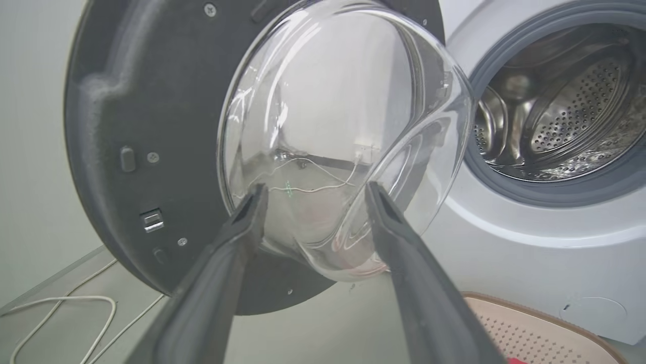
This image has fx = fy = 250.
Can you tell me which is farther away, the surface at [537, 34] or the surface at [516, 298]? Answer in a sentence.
The surface at [516, 298] lies farther out.
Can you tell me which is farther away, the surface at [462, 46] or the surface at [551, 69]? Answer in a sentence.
The surface at [551, 69] lies farther out.
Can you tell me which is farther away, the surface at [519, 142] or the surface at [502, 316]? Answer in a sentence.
The surface at [519, 142] lies farther out.
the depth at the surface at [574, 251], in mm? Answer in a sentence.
I'd estimate 460 mm.
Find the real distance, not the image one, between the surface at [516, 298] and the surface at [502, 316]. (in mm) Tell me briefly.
121 mm
